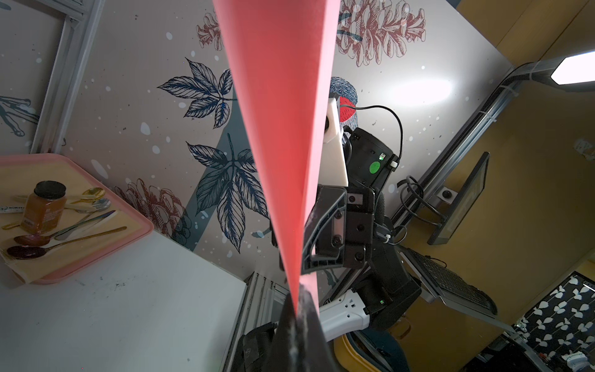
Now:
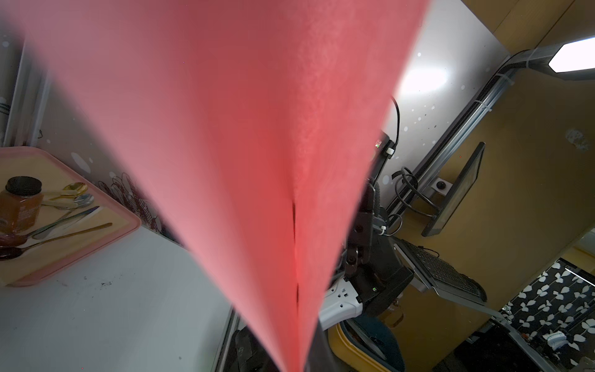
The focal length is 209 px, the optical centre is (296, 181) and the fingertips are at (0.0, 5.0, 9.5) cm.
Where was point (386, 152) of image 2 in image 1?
[390, 165]
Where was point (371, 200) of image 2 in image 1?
[374, 204]
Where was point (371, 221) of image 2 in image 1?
[373, 223]
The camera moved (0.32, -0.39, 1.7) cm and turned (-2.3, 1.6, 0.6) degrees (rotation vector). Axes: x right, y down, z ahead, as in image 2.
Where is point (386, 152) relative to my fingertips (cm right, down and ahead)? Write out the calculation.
Same point in image 1: (390, 165)
Lens distortion: small
Corrected for the turn = (390, 165) rotated by (2.3, -1.6, -0.6) degrees = (383, 156)
Shift in y = 156 - 152 = 4 px, too small to triangulate
Depth by eye: about 23.8 cm
Right of the camera: about 10.3 cm
Down from the camera: about -3.1 cm
Offset = (right, down, depth) - fingertips = (10.3, -3.1, 23.8) - (0.0, 5.0, 9.5) = (10.3, -8.1, 14.3) cm
Between the fingers? no
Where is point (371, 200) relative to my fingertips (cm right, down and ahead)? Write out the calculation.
Same point in image 1: (374, 204)
Lens distortion: small
Corrected for the turn = (374, 204) rotated by (2.3, -1.6, -0.6) degrees = (367, 195)
Shift in y = 195 - 200 = -5 px, too small to triangulate
Depth by eye: about 17.0 cm
Right of the camera: about 6.2 cm
Down from the camera: about 1.4 cm
Offset = (right, down, depth) - fingertips = (6.2, 1.4, 17.0) - (0.0, 5.0, 9.5) = (6.2, -3.6, 7.5) cm
Between the fingers? no
